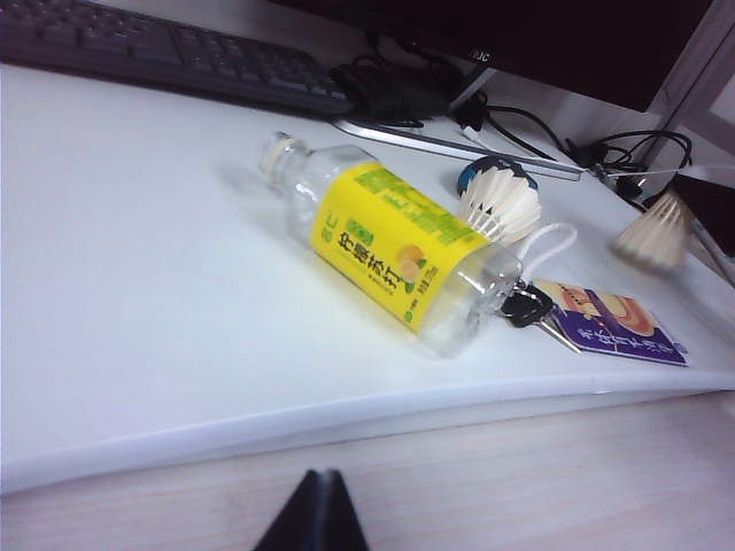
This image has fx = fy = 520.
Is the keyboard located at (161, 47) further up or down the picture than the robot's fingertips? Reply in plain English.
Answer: The keyboard located at (161, 47) is further up in the picture.
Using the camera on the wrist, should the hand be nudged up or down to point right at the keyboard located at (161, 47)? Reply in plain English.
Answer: Up, in the camera frame.
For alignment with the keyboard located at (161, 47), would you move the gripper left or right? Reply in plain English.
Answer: Left, no doubt.
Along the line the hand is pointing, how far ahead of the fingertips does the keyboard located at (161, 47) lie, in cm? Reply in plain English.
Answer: 38.5cm forward.
